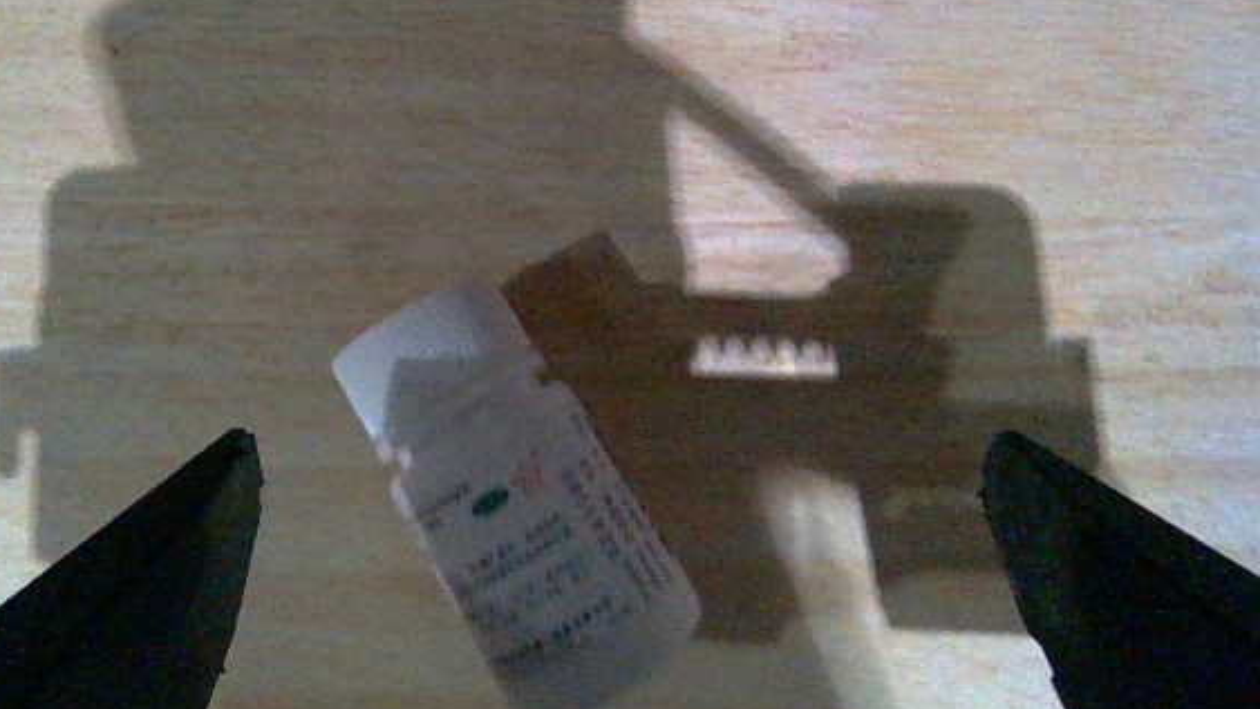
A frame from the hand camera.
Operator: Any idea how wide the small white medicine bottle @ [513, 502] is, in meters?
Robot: 0.025 meters
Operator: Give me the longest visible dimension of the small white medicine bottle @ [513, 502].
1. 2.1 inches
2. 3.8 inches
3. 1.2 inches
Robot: 1.
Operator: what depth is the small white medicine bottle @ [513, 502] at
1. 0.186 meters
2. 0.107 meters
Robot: 2.
